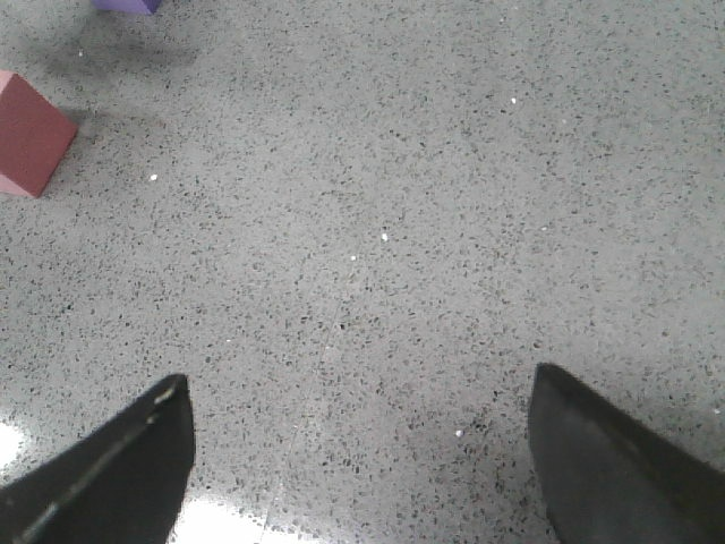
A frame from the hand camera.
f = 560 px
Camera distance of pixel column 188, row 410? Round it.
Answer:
I'd estimate 11 centimetres.
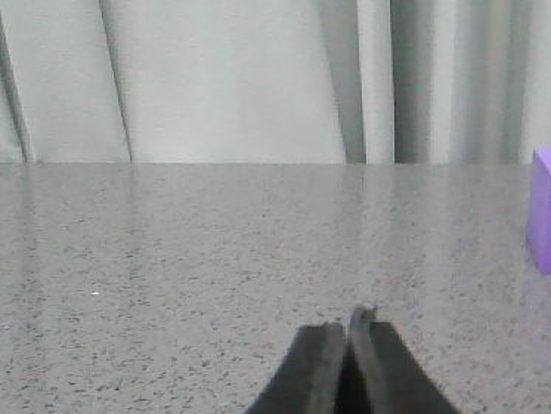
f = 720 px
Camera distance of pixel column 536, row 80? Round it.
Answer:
I'd estimate 62 centimetres.
